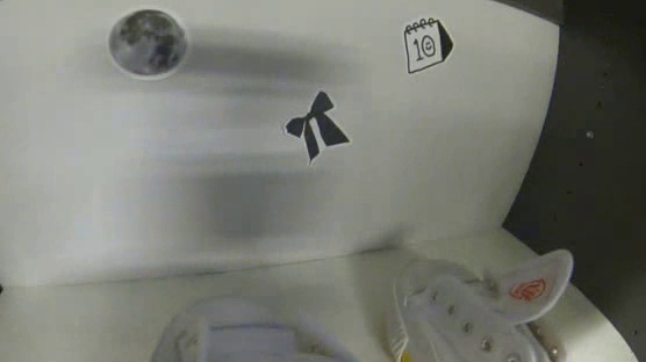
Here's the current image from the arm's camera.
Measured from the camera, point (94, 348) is 17 cm away.
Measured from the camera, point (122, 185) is 19 cm away.
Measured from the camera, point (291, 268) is 28 cm away.
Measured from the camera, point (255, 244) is 26 cm away.
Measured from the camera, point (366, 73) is 21 cm away.
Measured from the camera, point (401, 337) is 19 cm away.
